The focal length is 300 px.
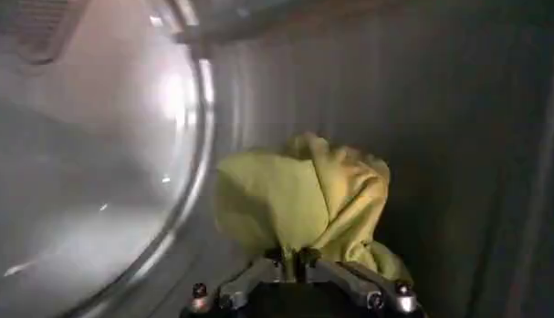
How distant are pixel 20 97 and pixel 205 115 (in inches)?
9.64

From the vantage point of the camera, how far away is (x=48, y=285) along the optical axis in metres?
0.414

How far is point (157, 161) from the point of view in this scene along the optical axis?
0.494m

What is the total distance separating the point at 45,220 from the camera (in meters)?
0.412

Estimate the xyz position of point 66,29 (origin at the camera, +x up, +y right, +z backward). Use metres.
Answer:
(0.172, -0.280, -0.395)

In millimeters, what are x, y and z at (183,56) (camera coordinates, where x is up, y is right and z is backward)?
(165, -150, -485)

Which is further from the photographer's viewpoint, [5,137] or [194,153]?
[194,153]

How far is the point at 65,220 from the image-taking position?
427 mm

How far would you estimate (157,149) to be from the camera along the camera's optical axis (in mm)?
492

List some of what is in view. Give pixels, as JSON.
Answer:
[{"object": "clothes", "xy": [304, 197]}]

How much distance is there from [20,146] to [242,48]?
12.65 inches

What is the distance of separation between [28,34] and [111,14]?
10.4 cm

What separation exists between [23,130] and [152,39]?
0.707 feet

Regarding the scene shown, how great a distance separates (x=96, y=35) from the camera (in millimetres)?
416

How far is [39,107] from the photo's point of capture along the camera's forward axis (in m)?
0.392

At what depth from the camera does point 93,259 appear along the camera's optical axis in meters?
0.447
